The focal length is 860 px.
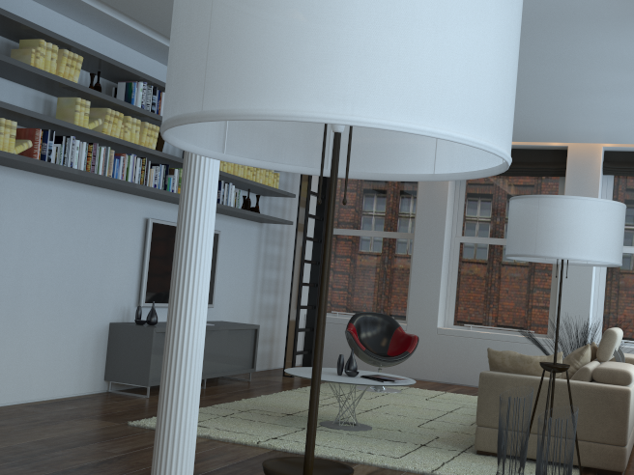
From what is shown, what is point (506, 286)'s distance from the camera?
10665 millimetres

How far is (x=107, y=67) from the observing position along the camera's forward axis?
679cm

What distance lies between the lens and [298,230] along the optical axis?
32.5ft

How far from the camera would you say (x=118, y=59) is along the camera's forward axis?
291 inches

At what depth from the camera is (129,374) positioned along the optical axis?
24.2 feet

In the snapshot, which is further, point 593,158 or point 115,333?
point 593,158

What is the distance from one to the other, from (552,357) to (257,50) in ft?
15.9

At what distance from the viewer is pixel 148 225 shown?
25.8 feet

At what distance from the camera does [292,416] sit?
6837 millimetres

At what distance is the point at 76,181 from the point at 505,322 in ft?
19.3

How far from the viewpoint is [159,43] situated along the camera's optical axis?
288 inches

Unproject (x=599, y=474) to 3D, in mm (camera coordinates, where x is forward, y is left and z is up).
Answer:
(5545, -1855, -1557)

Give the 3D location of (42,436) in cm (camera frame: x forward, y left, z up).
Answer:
(537, 171, -124)

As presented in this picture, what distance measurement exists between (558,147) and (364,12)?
9392 millimetres

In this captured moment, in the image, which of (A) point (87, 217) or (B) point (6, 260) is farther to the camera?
(A) point (87, 217)

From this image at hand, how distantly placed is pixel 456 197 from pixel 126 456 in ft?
22.6

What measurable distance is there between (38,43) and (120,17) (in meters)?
0.92

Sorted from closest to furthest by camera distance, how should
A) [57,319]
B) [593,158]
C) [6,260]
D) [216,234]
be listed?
[6,260]
[57,319]
[216,234]
[593,158]

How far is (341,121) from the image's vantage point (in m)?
1.39

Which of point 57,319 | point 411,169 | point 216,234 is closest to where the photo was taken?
point 411,169

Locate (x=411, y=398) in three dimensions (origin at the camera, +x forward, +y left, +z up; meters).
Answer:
(8.65, -0.96, -1.63)

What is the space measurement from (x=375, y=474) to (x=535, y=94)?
421cm
